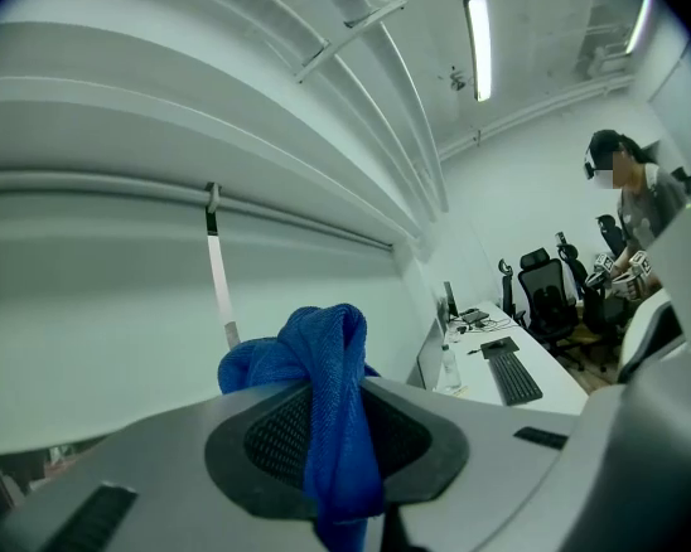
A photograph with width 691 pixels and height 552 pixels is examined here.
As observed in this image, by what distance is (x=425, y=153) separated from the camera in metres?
1.09

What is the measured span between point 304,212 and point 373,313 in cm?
72.5

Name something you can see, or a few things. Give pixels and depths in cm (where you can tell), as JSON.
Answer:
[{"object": "person", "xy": [631, 195]}, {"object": "cloth", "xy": [324, 424], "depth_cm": 8.6}]

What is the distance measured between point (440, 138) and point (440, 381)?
3.02m

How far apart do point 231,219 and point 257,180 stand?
0.550ft

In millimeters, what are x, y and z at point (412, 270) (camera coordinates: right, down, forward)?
(703, -61, 1944)

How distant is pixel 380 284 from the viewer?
1438mm

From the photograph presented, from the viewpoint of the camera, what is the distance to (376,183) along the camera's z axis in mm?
1244

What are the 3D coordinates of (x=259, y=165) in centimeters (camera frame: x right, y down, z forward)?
(-27.5, -36.4, 53.5)

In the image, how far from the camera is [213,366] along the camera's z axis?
0.38 metres

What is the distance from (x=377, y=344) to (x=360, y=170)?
1.02 meters

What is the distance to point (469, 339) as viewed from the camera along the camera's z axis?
130.4cm

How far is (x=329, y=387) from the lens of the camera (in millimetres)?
92

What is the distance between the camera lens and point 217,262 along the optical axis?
49.9 centimetres

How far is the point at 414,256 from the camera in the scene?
1963 millimetres

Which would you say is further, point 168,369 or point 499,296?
point 499,296

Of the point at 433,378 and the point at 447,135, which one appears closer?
the point at 433,378

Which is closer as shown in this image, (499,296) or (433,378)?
(433,378)
